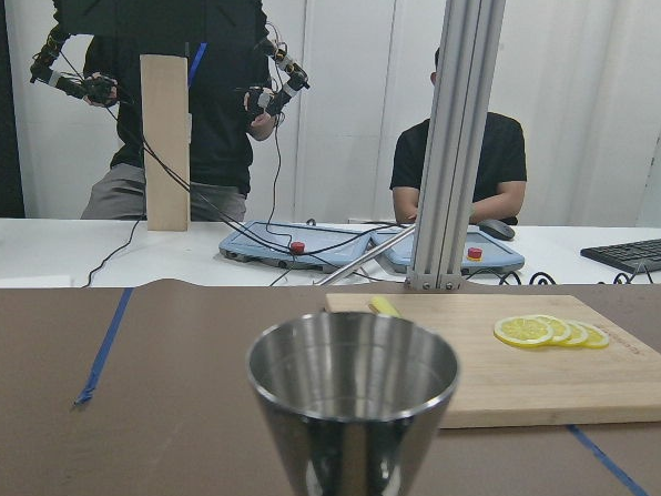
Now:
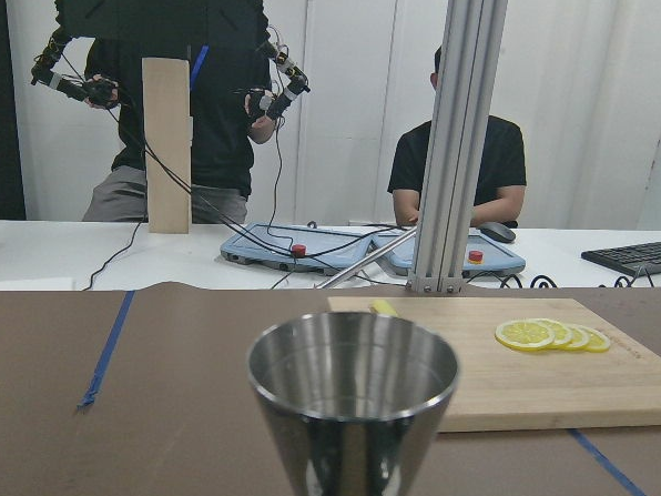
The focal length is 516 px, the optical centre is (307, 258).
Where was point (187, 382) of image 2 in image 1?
[185, 379]
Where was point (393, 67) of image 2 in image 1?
[392, 64]
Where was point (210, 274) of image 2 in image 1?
[208, 272]
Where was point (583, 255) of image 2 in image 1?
[582, 252]
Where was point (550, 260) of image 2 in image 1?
[549, 257]
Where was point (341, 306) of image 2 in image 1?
[340, 305]
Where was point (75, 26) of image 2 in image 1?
[74, 23]
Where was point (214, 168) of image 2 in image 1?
[213, 165]
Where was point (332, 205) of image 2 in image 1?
[331, 203]
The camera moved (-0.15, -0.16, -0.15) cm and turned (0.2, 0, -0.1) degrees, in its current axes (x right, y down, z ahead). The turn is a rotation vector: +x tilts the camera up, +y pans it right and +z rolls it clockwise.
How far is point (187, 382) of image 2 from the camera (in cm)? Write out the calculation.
Same point in image 1: (185, 379)
Lens distortion: small
Without the rotation = (185, 379) rotated by (-0.2, 0, 0.1) degrees = (185, 381)
Shift in x = 185 - 187 = -2 px, too small to triangulate
Estimated depth ≈ 46.8 cm
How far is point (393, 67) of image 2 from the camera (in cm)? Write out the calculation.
Same point in image 1: (392, 64)
Lens distortion: small
Without the rotation = (392, 64) rotated by (-0.2, 0, 0.1) degrees = (392, 66)
Shift in x = 392 - 393 = -1 px, too small to triangulate
Estimated depth ≈ 249.0 cm
